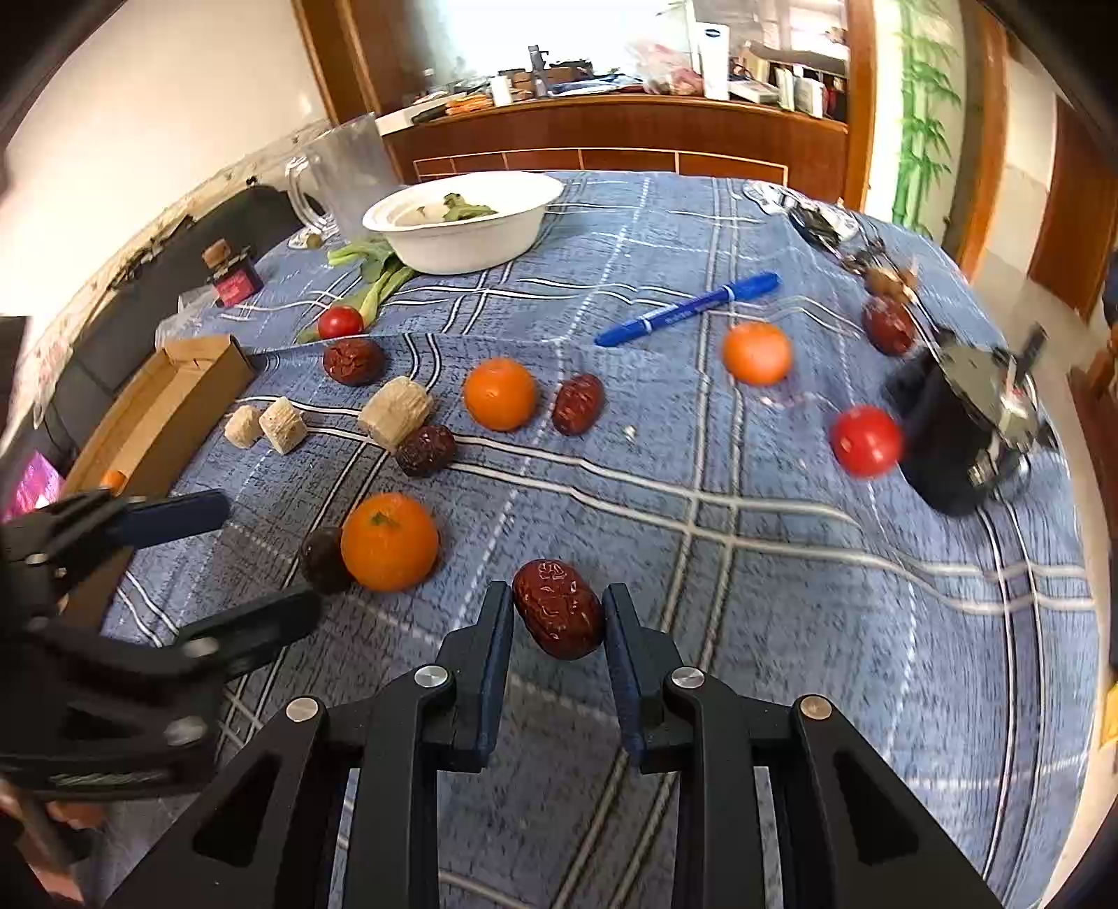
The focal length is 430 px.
Teleop here, how wide is the wrinkled red date at (560, 619) so I can set the jaws, in metres?

0.021 m

From the image, estimate how long the wrinkled red date at (560, 619) really is.
A: 0.101 m
B: 0.056 m
C: 0.031 m

C

Of the blue pen at (689, 308) and the wrinkled red date at (560, 619), which is a longer way from the camera?
A: the wrinkled red date
B: the blue pen

B

